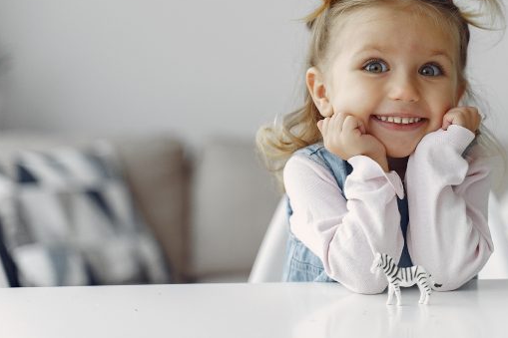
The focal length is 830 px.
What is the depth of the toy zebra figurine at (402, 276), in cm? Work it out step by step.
Opposite edges: (372, 262), (440, 286)
Physical span ~ 7.0 cm
Apparent span = sqrt((440 - 372)**2 + (286 - 262)**2) = 72 px
Distance from the camera = focal length * physical span / apparent span = 830 * 7.0 / 72 = 80.7 cm
